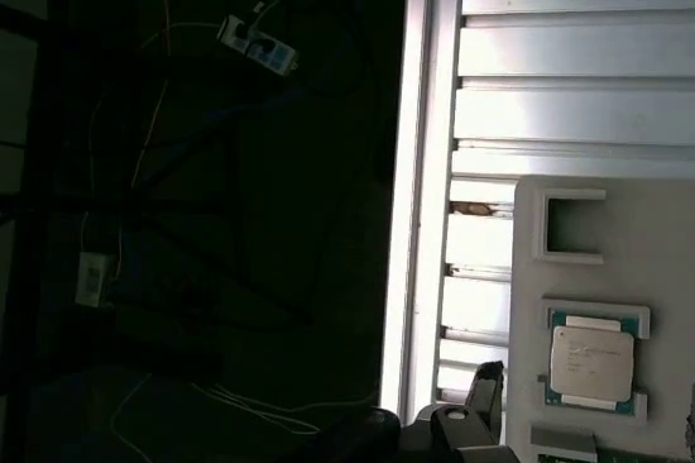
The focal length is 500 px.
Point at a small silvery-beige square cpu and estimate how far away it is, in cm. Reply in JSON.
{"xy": [590, 361], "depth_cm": 27.5}
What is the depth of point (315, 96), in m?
1.139
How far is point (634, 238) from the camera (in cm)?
27.8
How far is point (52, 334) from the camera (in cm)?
130.4
